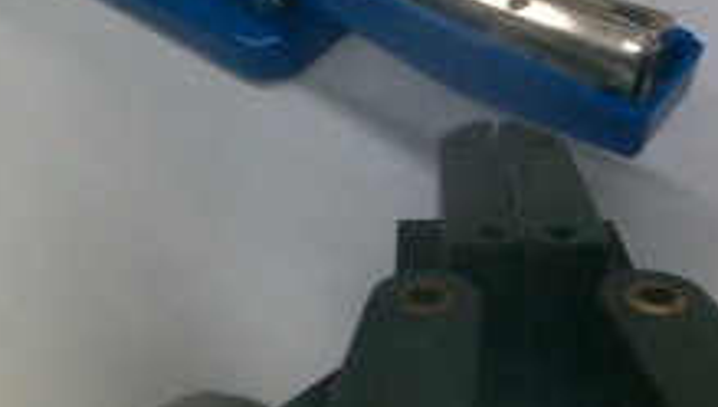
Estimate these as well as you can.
what is distance of the surface at column 673, row 37 to the camera
Answer in cm. Just the number. -> 11.5
Which one is closer to the lens, the surface at column 555, row 336 or the surface at column 201, row 244, in this image? -> surface at column 555, row 336
Would you say the surface at column 299, row 375 or the surface at column 4, row 90 is farther from the camera? -> surface at column 4, row 90
Please report the distance between the lens and the surface at column 109, row 103. Answer in cm. Just the number. -> 17.3
Find the depth of the surface at column 119, row 136. Answer in cm. Just the number. -> 16.6
Give me the direct distance from the surface at column 109, row 103 to the surface at column 4, row 90. Answer in cm. Just the number. -> 2.8
